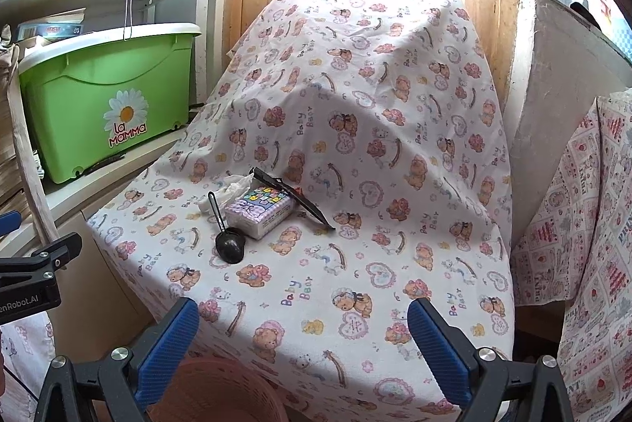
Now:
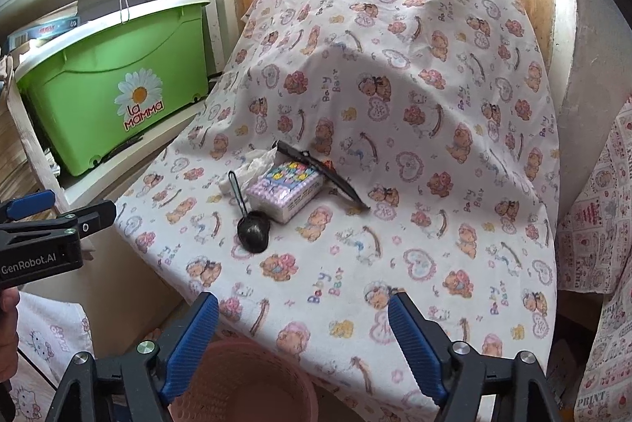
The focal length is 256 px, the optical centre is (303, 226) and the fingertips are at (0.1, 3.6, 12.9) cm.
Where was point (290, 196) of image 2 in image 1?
[265, 215]
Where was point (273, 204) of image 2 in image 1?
[249, 220]
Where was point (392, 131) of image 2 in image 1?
[356, 163]
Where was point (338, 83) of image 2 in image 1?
[311, 119]
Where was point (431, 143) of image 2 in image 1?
[390, 173]
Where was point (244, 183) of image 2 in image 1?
[222, 203]
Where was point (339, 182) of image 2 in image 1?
[308, 205]
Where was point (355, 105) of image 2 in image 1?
[326, 139]
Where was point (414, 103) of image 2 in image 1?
[376, 138]
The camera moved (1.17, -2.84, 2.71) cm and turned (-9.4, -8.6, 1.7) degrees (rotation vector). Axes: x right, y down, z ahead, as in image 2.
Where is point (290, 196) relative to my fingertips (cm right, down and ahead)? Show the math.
Same point in image 1: (265, 215)
Lens distortion: small
Without the rotation = (265, 215) rotated by (9.4, 8.6, -1.7) degrees = (302, 173)
Disparity in y = 173 - 196 = -23 px
Pixels from centre = 173 - 226 = -53 px
Depth = (focal length * move down - pixels from centre * move ahead) / disparity = (256 * (-2.84) - (-53) * 2.71) / (-23) = (-727.04 - (-143.63)) / (-23) = -583.41 / (-23) = 25.4 cm
Right of the camera = (x - centre x) * depth / focal length = (290 - 303) * 25.4 / 256 = -1.3 cm
Down from the camera = (y - centre y) * depth / focal length = (196 - 226) * 25.4 / 256 = -3.0 cm
From the fingertips = (right, down, depth) - fingertips = (-1.3, -3.0, 25.4) - (0.1, 3.6, 12.9) = (-1.4, -6.6, 12.5) cm
Between the fingers? no
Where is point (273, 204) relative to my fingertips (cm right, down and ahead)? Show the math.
Same point in image 1: (249, 220)
Lens distortion: small
Without the rotation = (249, 220) rotated by (9.4, 8.6, -1.7) degrees = (287, 179)
Disparity in y = 179 - 204 = -25 px
Pixels from centre = 179 - 226 = -47 px
Depth = (focal length * move down - pixels from centre * move ahead) / disparity = (256 * (-2.84) - (-47) * 2.71) / (-25) = (-727.04 - (-127.37)) / (-25) = -599.67 / (-25) = 24.0 cm
Right of the camera = (x - centre x) * depth / focal length = (273 - 303) * 24.0 / 256 = -2.8 cm
Down from the camera = (y - centre y) * depth / focal length = (204 - 226) * 24.0 / 256 = -2.1 cm
From the fingertips = (right, down, depth) - fingertips = (-2.8, -2.1, 24.0) - (0.1, 3.6, 12.9) = (-2.9, -5.7, 11.1) cm
Between the fingers? no
